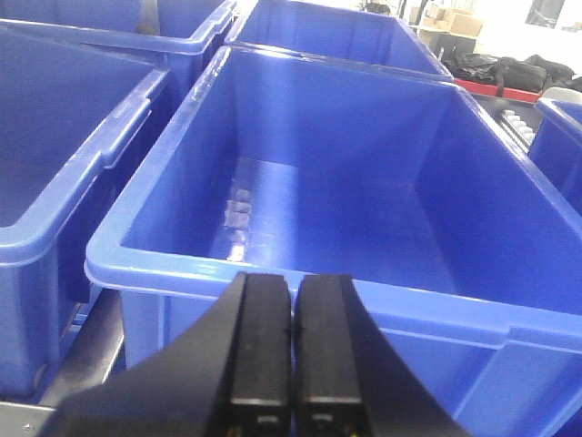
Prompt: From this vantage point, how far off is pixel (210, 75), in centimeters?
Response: 51.2cm from the camera.

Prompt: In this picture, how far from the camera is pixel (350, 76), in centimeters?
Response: It's about 63.1cm away.

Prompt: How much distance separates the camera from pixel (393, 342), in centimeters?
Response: Around 26.7cm.

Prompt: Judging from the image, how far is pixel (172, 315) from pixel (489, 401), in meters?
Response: That's roughly 0.214m.

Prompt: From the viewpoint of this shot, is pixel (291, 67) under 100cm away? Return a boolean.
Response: True

